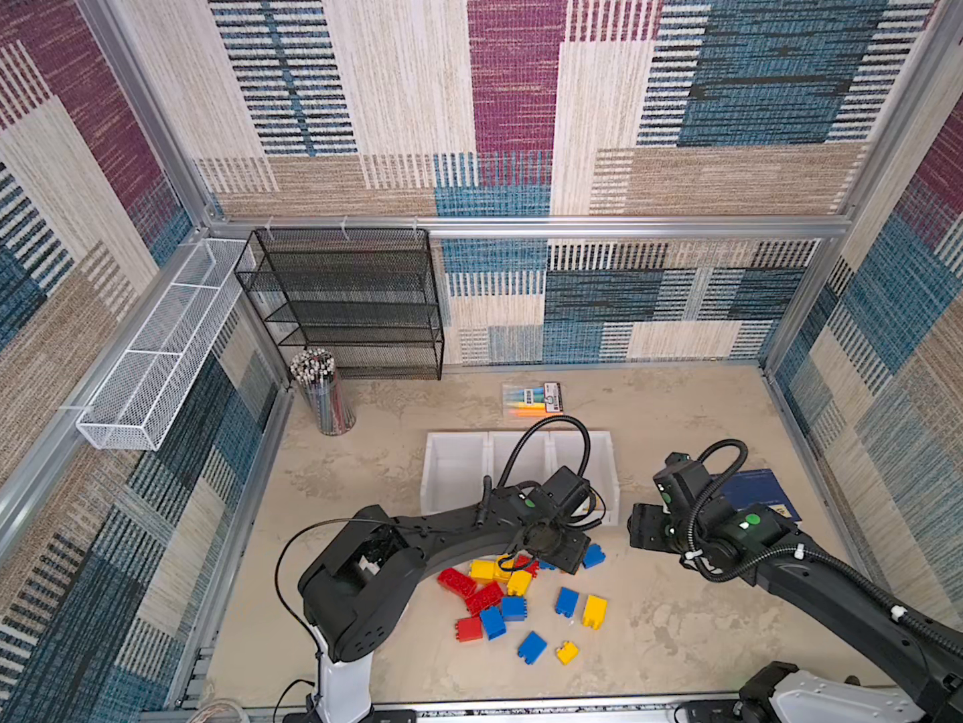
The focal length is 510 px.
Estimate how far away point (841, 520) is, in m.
1.020
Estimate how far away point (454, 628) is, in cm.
84.5
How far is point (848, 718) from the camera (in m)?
0.542
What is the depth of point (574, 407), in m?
1.148
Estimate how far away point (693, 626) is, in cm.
85.2
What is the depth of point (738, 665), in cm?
81.3
